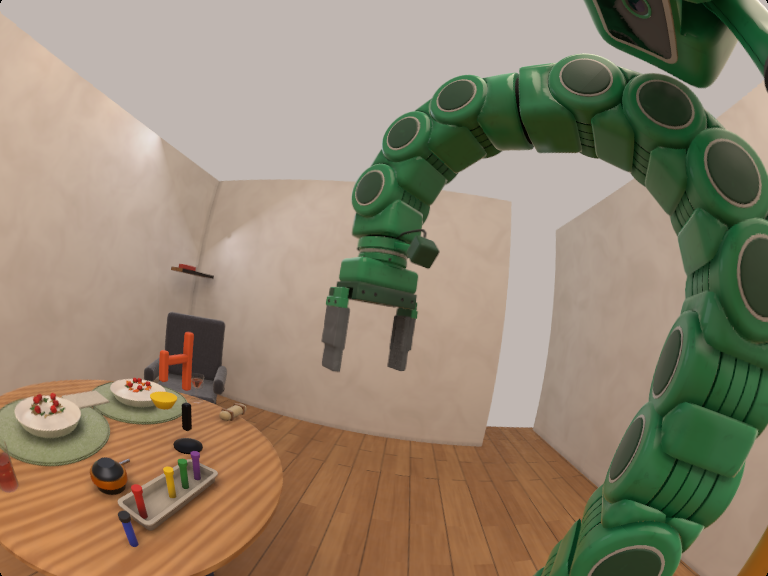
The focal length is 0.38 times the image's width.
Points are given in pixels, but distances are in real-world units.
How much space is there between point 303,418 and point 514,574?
257.6cm

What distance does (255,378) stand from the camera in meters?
2.985

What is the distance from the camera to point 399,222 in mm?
335

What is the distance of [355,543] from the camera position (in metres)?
1.149

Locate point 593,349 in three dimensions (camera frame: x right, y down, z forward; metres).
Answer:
(2.084, 0.612, 2.297)

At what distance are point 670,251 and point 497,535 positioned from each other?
229.2cm

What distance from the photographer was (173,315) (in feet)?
6.852

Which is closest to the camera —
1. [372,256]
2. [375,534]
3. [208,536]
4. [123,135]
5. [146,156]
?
[372,256]

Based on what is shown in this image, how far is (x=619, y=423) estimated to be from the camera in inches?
64.40

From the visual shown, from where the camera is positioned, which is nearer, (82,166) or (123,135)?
(82,166)

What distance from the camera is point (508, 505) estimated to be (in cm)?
156.2

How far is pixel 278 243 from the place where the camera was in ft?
10.259

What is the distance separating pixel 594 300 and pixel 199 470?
10.716 feet

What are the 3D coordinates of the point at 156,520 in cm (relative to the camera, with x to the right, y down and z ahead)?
(-49.2, 50.2, 33.3)

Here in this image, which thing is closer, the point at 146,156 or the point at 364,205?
the point at 364,205

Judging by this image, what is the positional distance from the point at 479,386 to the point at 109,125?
4450mm

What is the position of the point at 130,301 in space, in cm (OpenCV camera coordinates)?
(-258.2, 13.8, 213.5)

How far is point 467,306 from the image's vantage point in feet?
9.440

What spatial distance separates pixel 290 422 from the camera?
9.063 feet

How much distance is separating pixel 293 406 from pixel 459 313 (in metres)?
2.071

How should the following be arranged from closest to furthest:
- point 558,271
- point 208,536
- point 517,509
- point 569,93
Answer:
point 569,93, point 208,536, point 517,509, point 558,271

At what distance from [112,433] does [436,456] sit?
2.601 meters
